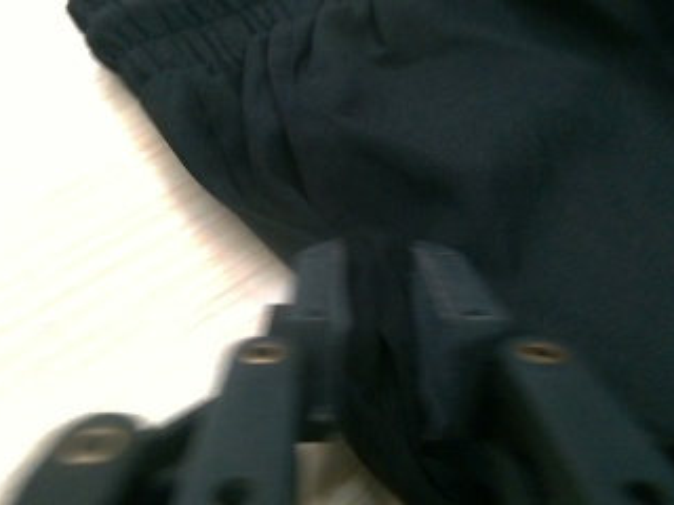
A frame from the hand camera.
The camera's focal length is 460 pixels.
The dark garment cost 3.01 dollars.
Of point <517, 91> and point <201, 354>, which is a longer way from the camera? point <517, 91>
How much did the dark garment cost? The dark garment cost 3.01 dollars.
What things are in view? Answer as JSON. ["dark garment", "gathered elastic edge", "pale surface", "gripper jaws", "brass-coloured screws"]
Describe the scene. A dark garment with a gathered, elastic-looking edge lies over a pale surface with faint streaks. The gripper's dark jaws, with brass-coloured screws, are at the bottom, and a fold of the cloth runs between them. The jaws are blurry, and the pale surface is brightly lit.
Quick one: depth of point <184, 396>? 11 cm
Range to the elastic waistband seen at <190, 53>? 17 cm
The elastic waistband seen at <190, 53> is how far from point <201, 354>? 11 cm
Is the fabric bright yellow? No, the fabric is very dark, close to black.
